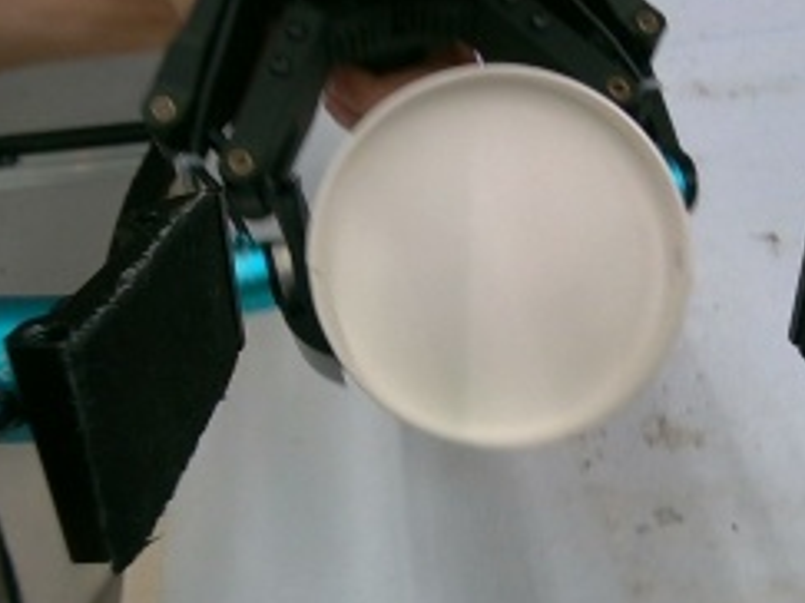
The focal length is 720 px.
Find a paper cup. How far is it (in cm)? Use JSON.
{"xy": [501, 223], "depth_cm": 10.4}
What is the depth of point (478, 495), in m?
0.242
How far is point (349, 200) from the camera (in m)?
0.106
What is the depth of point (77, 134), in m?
1.492
